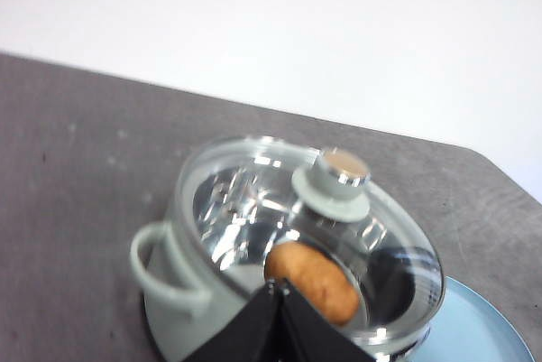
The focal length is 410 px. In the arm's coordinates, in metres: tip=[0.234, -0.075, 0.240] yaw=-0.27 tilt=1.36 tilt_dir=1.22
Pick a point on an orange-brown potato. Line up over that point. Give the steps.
Orange-brown potato: pixel (316, 281)
Spot straight below the gripper: below the image
Error right in the image ~ 0.081 m
Error up in the image ~ 0.159 m
Image right, in the arm's axes = (cos(yaw), sin(yaw)) = (cos(-0.27), sin(-0.27)) = (0.964, -0.267)
Image up, in the arm's axes = (-sin(yaw), cos(yaw)) = (0.267, 0.964)
Move = error right * image right + error up * image up = 0.081 * (0.964, -0.267) + 0.159 * (0.267, 0.964) = (0.121, 0.132) m
New position = tip + move = (0.234, -0.075) + (0.121, 0.132) = (0.355, 0.057) m
Distance to move = sqrt(0.121**2 + 0.132**2) = 0.179 m
Lined up before the move (within 0.02 m)? 0.179 >= 0.02, so no
